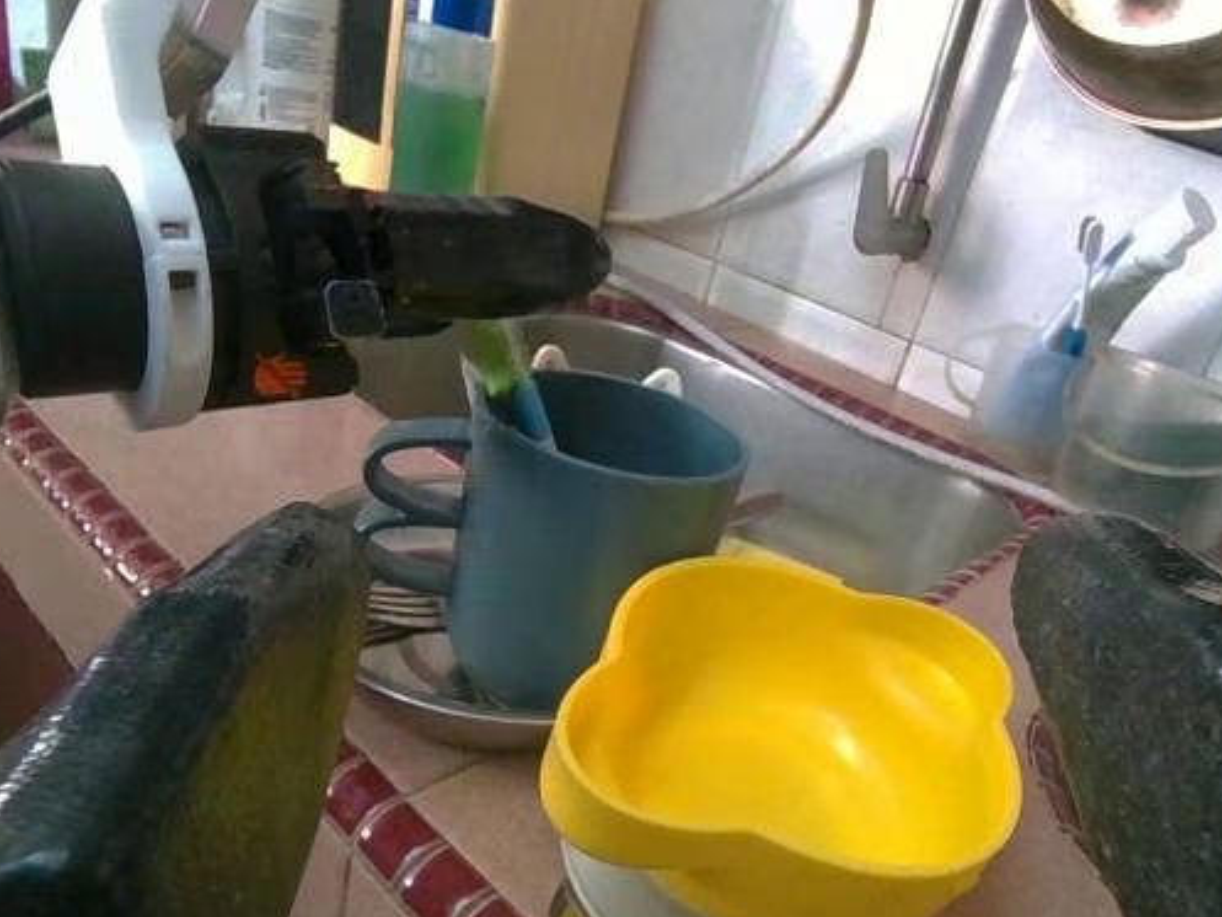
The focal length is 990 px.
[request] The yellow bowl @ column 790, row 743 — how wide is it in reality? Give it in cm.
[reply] About 10.2 cm.
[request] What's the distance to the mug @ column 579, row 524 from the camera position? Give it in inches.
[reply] About 10.7 in.
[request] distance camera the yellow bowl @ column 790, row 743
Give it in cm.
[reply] About 28.3 cm.
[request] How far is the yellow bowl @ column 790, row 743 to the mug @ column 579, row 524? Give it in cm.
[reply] About 8.8 cm.
